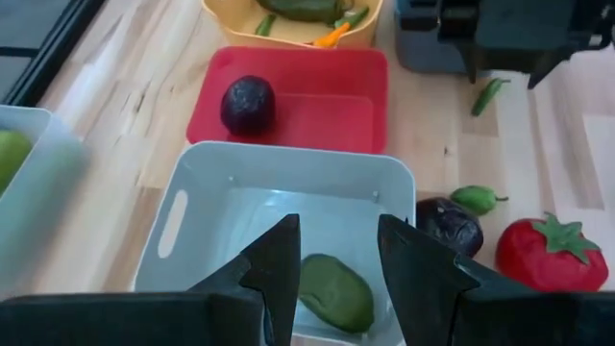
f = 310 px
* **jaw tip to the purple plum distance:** 238 mm
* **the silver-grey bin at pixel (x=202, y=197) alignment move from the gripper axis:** left 113 mm, then down 63 mm
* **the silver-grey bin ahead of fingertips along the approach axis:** 171 mm
